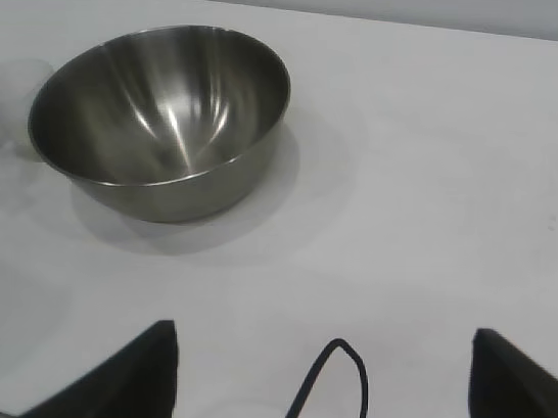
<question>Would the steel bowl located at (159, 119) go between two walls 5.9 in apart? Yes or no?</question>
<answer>no</answer>
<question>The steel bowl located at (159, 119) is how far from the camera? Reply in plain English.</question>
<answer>From the lens, the steel bowl located at (159, 119) is about 52.4 cm away.</answer>
